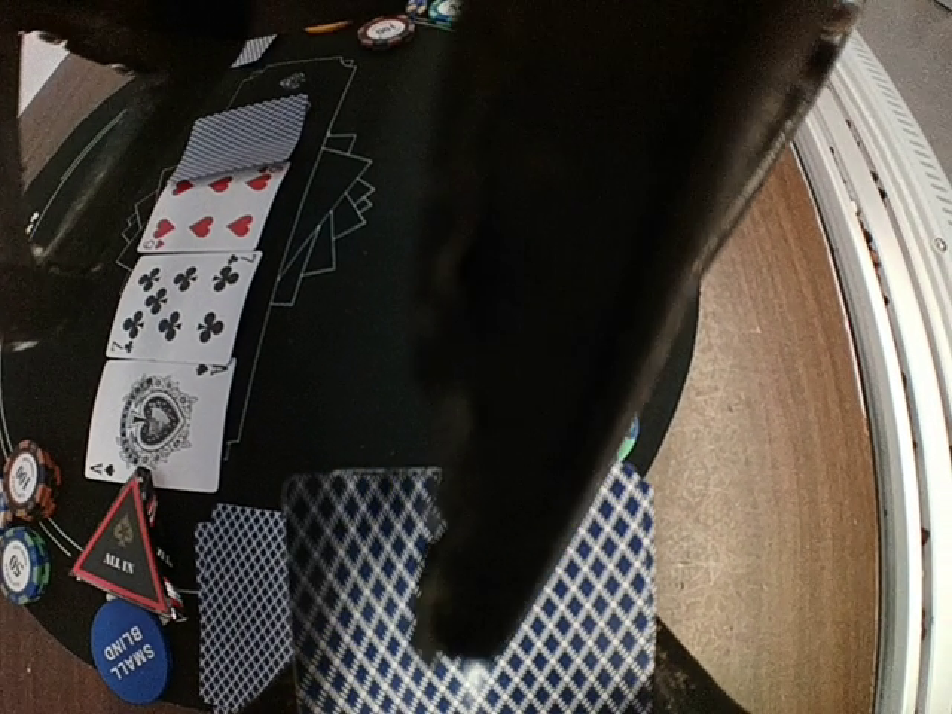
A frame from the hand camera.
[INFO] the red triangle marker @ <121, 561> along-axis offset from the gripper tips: 5.2 centimetres
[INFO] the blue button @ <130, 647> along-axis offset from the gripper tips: 2.9 centimetres
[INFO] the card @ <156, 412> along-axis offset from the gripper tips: 10.7 centimetres
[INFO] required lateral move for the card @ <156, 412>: Left
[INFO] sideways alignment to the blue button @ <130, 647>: Left by 15.8 centimetres
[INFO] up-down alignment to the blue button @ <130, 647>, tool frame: Down by 8.7 centimetres
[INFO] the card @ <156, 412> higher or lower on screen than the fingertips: Higher
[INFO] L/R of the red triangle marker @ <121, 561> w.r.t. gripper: Left
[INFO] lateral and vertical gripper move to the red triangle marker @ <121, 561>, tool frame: Left by 16.0 centimetres and down by 5.5 centimetres
